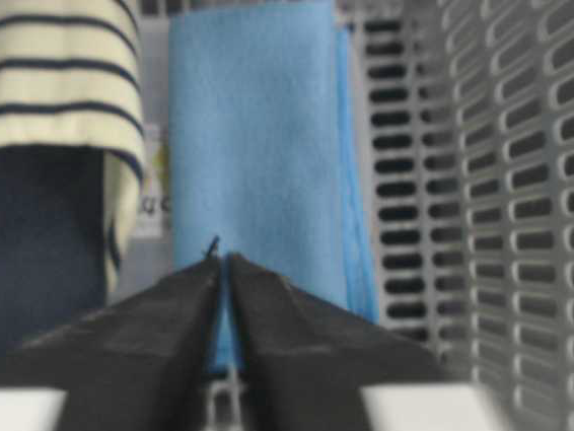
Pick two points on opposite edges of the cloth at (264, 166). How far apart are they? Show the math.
Real span ≈ 7.5 cm
Opposite edges: (170, 177), (354, 157)
Span in the image = √((354 - 170)² + (177 - 157)²) = 185 px
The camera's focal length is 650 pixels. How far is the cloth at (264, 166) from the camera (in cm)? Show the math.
Depth = focal length · real span / span in the image = 650 · 7.5 / 185 = 26.4 cm
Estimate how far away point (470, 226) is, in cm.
35.2
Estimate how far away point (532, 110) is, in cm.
29.2
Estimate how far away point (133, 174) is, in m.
0.246
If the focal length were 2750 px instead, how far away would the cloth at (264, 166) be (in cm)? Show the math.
Depth = focal length · real span / span in the image = 2750 · 7.5 / 185 = 111.5 cm
